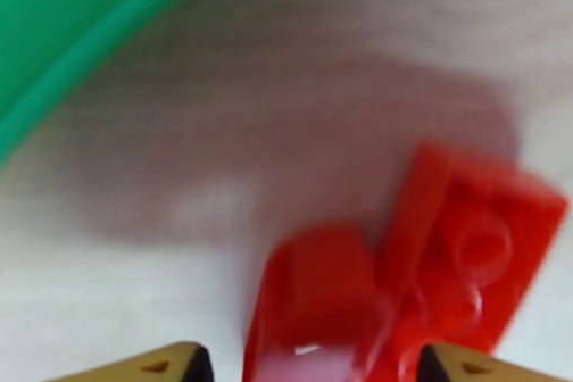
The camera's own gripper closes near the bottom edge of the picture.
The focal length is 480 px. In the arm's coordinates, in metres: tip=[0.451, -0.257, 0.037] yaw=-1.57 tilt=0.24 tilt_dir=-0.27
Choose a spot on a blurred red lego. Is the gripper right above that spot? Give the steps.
Blurred red lego: pixel (305, 321)
Spot straight below the gripper: (322, 363)
Error right in the image ~ -0.003 m
Error up in the image ~ 0.013 m
Image right, in the arm's axes = (cos(yaw), sin(yaw)) = (cos(-1.57), sin(-1.57)) = (0.001, -1.000)
Image up, in the arm's axes = (-sin(yaw), cos(yaw)) = (1.000, 0.001)
Move = error right * image right + error up * image up = -0.003 * (0.001, -1.000) + 0.013 * (1.000, 0.001) = (0.013, 0.003) m
Goal = tip + move = (0.451, -0.257) + (0.013, 0.003) = (0.464, -0.254) m
Length of the move = sqrt(0.013**2 + 0.003**2) = 0.013 m
Lined up (within 0.02 m)? 0.013 < 0.02, so yes
